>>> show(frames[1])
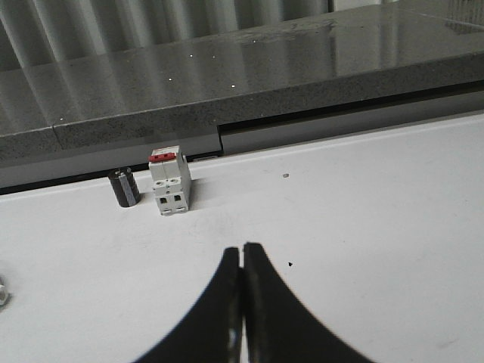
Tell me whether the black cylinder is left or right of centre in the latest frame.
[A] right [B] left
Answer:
B
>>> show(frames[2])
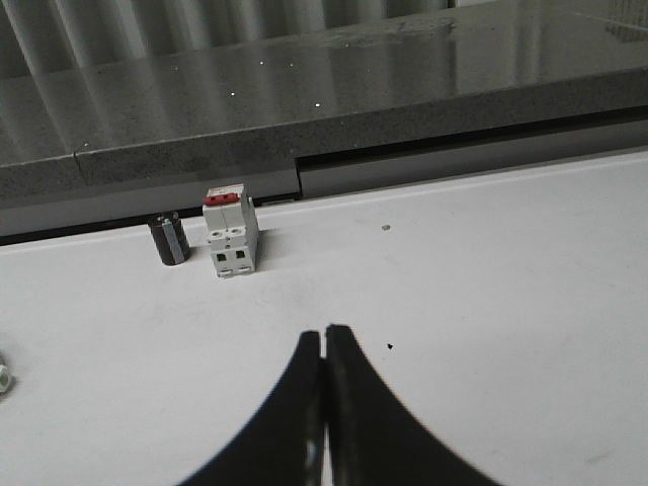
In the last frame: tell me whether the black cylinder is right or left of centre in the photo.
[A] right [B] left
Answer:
B
